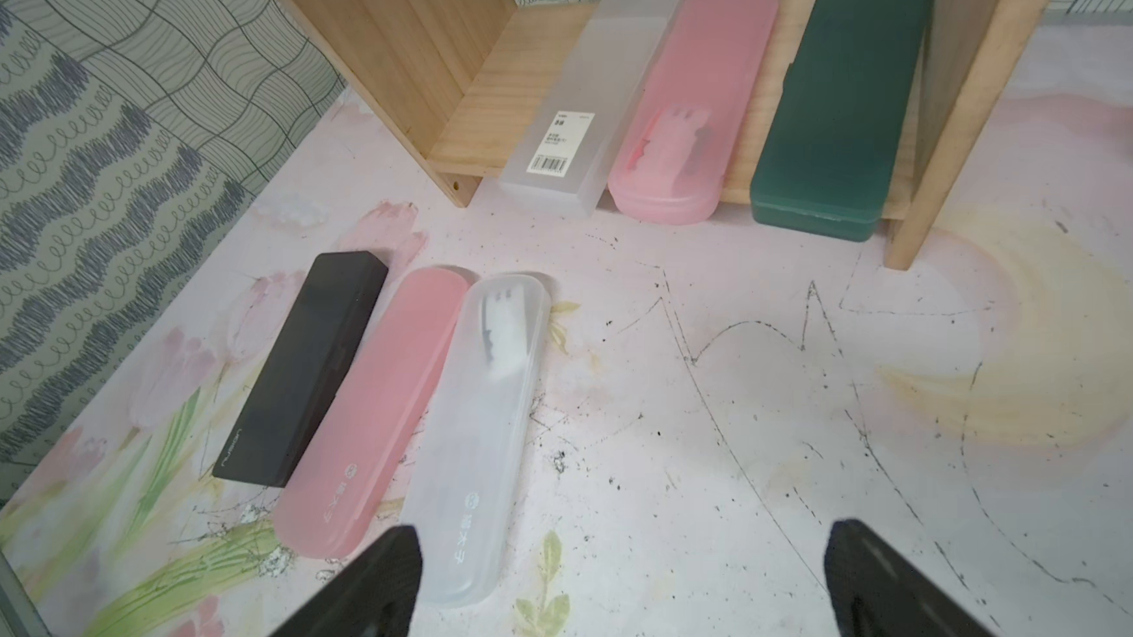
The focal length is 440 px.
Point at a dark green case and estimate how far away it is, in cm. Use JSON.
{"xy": [830, 149], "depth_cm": 24.8}
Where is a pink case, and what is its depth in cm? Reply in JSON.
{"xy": [332, 496], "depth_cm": 31.4}
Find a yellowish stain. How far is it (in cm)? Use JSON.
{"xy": [1064, 385], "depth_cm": 24.5}
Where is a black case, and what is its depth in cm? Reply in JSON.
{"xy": [318, 339], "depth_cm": 38.1}
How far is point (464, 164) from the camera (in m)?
0.377
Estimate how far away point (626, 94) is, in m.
0.315
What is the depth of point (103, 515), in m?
0.388
